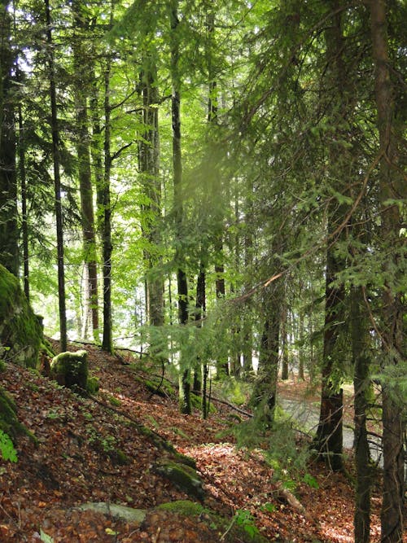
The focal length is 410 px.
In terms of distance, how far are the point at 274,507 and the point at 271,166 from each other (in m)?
5.68

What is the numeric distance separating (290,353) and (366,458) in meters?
1.65

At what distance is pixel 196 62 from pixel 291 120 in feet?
4.47

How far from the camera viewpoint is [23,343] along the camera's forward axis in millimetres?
8484

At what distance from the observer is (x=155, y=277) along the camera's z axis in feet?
17.2

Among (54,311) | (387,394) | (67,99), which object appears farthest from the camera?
(54,311)

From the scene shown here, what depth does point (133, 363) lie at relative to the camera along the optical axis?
46.5ft

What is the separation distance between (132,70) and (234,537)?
11.7 metres

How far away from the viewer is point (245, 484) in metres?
7.30

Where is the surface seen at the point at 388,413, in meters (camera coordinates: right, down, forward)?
(1.84, 1.40, 4.04)

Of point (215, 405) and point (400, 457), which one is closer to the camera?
point (400, 457)

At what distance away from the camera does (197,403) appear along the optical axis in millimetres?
12805

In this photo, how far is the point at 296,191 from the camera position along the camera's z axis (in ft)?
16.0

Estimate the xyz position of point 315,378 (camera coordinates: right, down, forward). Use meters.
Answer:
(1.26, 1.21, 4.61)

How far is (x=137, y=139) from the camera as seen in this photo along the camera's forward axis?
12.3 m

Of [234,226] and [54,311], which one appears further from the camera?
[54,311]

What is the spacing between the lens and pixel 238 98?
17.1 feet

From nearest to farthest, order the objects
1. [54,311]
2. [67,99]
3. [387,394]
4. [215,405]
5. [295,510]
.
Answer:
[387,394], [295,510], [67,99], [215,405], [54,311]

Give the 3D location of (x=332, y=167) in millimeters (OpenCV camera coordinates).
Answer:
(1341, -1083, 4238)

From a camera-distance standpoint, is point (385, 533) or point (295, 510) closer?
point (385, 533)

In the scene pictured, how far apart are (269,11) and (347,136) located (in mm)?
1745

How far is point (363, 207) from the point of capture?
4324 millimetres

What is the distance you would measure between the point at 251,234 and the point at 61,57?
7.91 m
